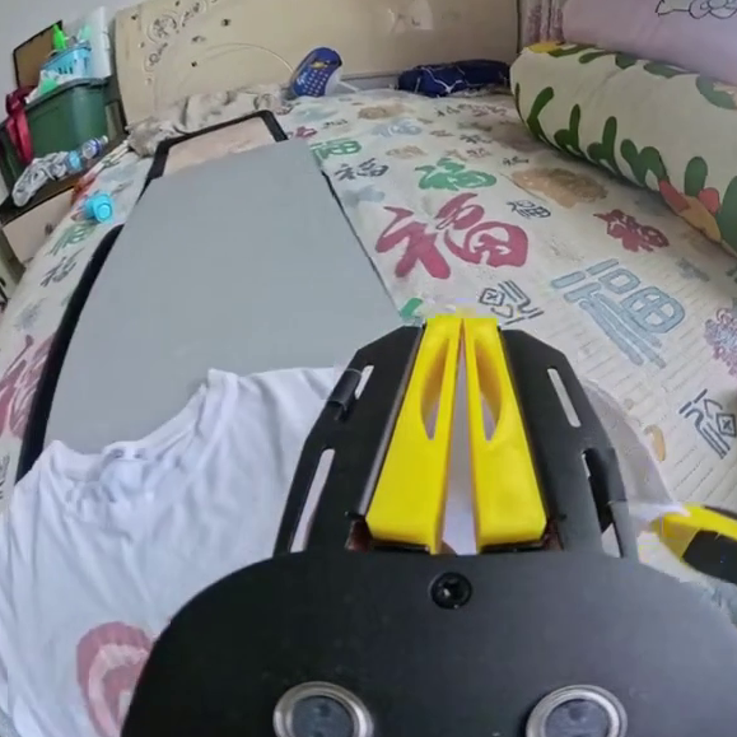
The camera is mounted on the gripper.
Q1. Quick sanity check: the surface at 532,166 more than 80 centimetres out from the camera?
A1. Yes.

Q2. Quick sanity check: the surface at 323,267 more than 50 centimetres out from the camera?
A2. Yes.

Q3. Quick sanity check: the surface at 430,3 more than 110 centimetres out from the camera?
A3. Yes.

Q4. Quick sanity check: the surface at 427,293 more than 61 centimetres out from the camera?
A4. Yes.

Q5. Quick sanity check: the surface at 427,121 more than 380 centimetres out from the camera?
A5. No.

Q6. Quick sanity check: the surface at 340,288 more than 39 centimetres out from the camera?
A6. Yes.

